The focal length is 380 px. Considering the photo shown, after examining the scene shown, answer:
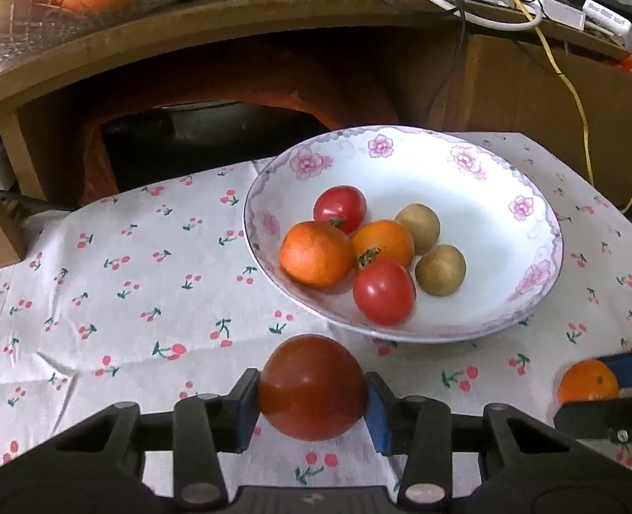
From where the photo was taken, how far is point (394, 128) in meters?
0.268

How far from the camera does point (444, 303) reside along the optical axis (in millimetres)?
188

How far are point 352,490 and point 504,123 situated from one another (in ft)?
1.340

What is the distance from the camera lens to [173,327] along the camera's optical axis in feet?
0.623

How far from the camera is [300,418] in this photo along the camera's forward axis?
0.401 feet

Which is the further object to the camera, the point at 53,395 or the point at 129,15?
the point at 129,15

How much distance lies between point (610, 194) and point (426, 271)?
508 mm

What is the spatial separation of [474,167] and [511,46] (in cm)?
17.8

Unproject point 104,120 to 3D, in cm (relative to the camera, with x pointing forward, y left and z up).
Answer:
(28.6, 18.5, 12.5)

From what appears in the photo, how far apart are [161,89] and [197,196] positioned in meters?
0.133

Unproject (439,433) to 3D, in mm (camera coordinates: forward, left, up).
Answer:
(78, -29, -40)

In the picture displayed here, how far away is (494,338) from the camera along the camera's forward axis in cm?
17.7

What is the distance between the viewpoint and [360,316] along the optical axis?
0.167 metres

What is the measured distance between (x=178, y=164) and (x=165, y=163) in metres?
0.014

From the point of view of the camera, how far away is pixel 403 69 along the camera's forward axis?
447mm

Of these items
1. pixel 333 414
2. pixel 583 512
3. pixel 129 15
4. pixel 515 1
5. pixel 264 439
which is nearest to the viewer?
pixel 583 512

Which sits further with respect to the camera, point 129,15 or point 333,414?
point 129,15

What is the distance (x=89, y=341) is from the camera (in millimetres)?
181

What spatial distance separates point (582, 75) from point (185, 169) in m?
0.462

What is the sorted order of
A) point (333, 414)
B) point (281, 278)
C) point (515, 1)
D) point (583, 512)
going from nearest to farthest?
point (583, 512) → point (333, 414) → point (281, 278) → point (515, 1)

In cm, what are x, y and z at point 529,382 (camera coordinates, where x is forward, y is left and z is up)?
(15.9, -10.5, -5.9)

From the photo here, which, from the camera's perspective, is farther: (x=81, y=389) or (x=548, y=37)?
(x=548, y=37)

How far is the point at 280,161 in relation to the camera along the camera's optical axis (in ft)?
0.792
